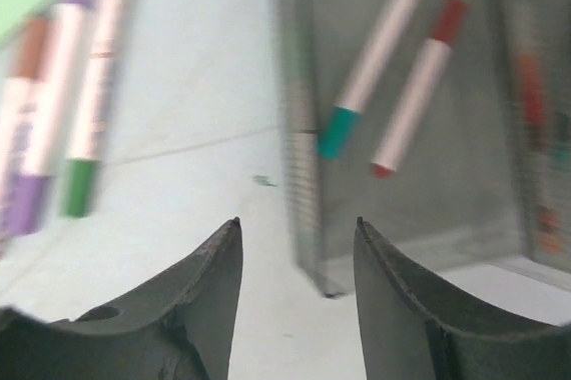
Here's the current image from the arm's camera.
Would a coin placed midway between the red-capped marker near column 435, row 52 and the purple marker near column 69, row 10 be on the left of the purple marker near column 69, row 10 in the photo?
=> no
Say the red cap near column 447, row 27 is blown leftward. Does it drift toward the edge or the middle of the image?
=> the middle
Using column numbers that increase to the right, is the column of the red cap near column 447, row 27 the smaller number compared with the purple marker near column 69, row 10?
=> no
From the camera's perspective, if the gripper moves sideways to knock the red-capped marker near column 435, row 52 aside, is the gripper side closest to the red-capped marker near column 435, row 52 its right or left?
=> right
